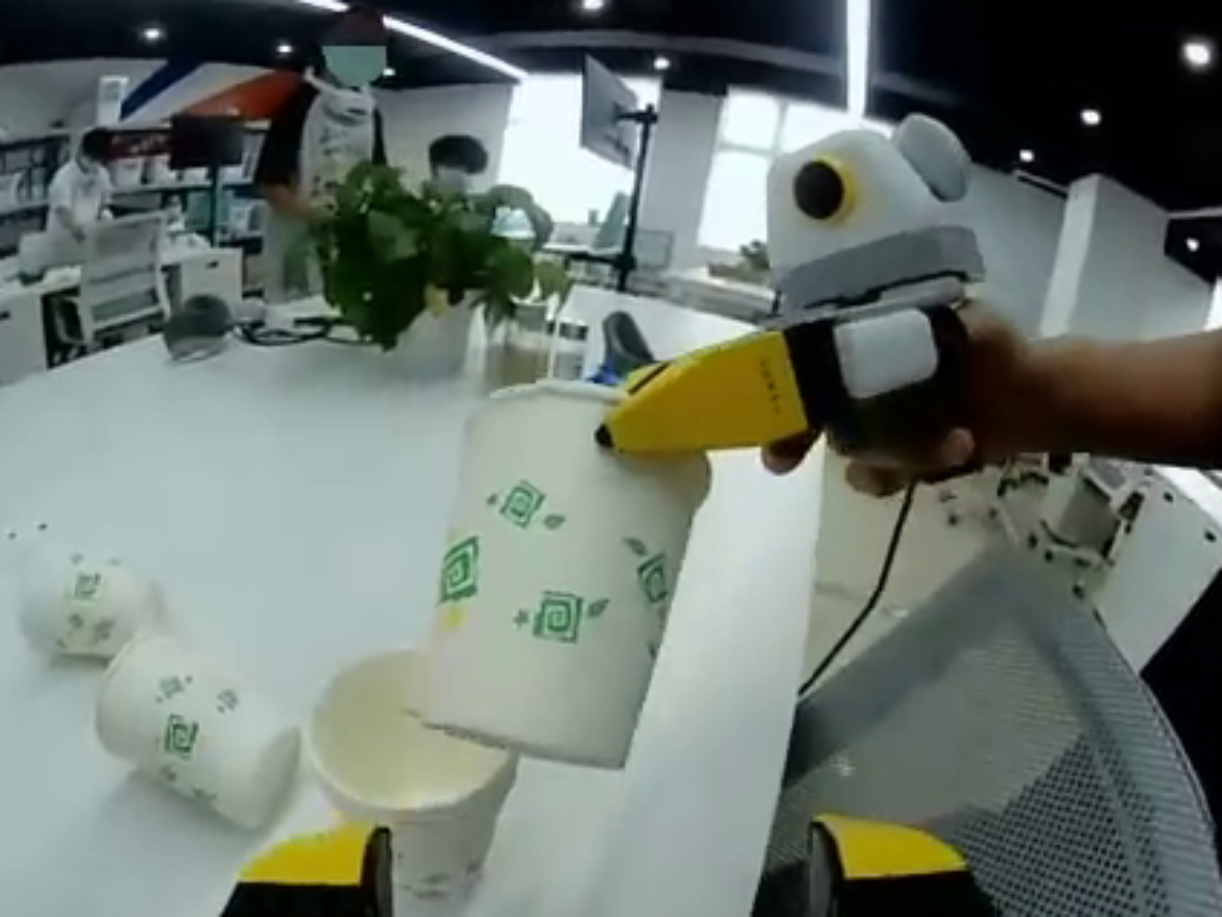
[request] If fog creeps into the image from the bottom edge, which of the white paper cup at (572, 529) or the leafy plant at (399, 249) is swallowed first?
a) the white paper cup b) the leafy plant
[reply] a
[request] If pixel size alone were used to judge real size, would that method underestimate or overestimate the leafy plant relative to the white paper cup?
a) underestimate b) overestimate
[reply] a
[request] Measuring distance in pixels from the image's bottom edge, which of the white paper cup or the leafy plant is closer?
a) the leafy plant b) the white paper cup
[reply] b
